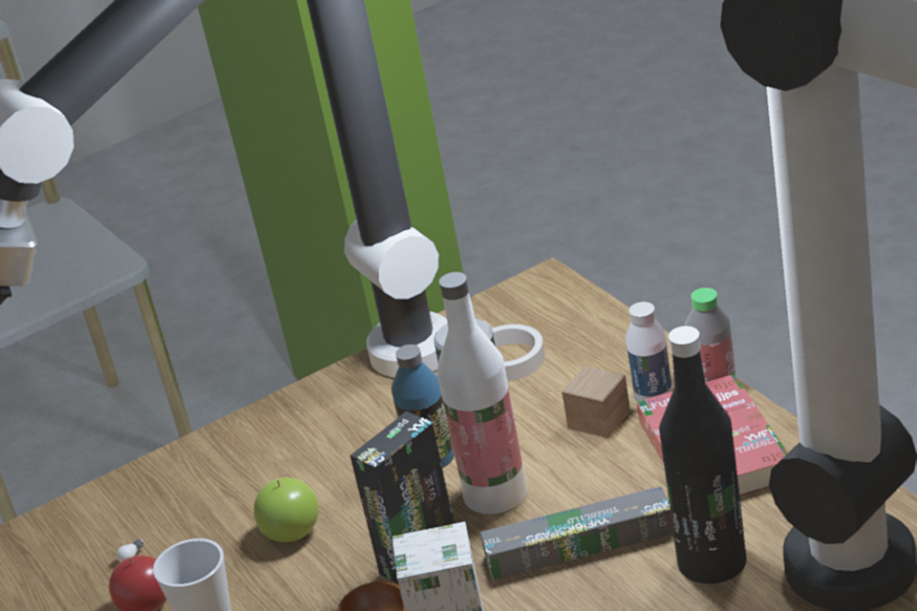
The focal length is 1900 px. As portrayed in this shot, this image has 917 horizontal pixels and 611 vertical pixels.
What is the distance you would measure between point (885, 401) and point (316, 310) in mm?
1097

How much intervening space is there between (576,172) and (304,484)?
2.405 meters

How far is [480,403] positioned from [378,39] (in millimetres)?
1225

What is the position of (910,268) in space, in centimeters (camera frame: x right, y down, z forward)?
(93.8, -7.6, 394.4)

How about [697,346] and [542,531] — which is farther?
[542,531]

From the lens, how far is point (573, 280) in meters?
2.599

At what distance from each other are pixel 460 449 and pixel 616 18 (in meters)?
3.196

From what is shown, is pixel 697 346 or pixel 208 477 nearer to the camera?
pixel 697 346

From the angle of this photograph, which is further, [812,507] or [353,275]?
[353,275]

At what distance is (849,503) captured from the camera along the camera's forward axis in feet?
6.192

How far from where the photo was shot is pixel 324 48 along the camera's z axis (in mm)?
2243

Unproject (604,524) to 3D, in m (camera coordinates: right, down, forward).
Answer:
(0.161, 0.242, 2.102)

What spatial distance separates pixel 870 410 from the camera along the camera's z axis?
1.880m

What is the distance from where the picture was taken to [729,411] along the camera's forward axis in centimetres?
224.4

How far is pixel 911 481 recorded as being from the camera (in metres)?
3.383

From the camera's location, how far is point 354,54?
2241 millimetres

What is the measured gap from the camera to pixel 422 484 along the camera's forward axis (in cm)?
210.0
